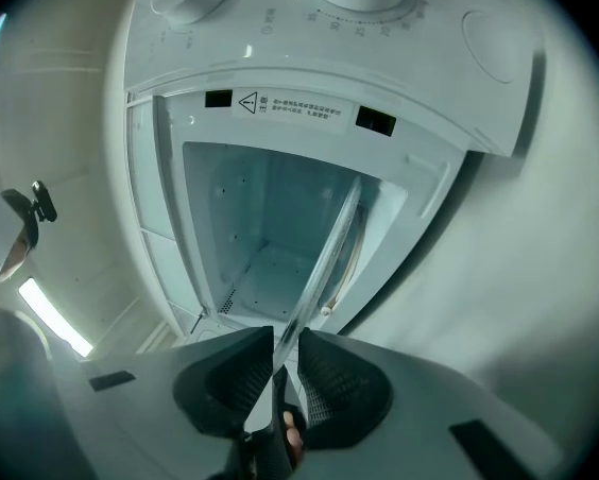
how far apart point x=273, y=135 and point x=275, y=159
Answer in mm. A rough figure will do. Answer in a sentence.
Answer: Between point x=273, y=135 and point x=275, y=159, the distance is 266 mm.
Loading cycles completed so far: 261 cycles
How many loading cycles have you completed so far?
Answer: I have completed 261 loading cycles so far.
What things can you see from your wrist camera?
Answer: I can see a white appliance with dials and a warning label, a clear thin-edged object, black gripper tips, part of a finger, a pale wall and a bright strip of light.
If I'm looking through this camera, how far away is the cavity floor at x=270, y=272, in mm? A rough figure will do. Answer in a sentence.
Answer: The cavity floor at x=270, y=272 has a depth from the camera of 382 mm.
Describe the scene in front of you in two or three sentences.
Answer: A white appliance that looks like a microwave, with dials and a label bearing a warning triangle, is open in front of you, showing its pale interior. Your black-tipped gripper is at the bottom of the view, with a clear, thin-edged object extending from between its tips into the opening. A pale wall is on the right, and a bright strip of light shows at the lower left.
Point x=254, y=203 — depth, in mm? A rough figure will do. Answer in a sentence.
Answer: Relative to the camera, point x=254, y=203 sits at a depth of 334 mm.
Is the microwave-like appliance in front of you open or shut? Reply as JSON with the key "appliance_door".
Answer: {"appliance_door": "open"}
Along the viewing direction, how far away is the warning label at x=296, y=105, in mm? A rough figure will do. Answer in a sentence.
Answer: From where the picture was taken, the warning label at x=296, y=105 is about 78 mm away.
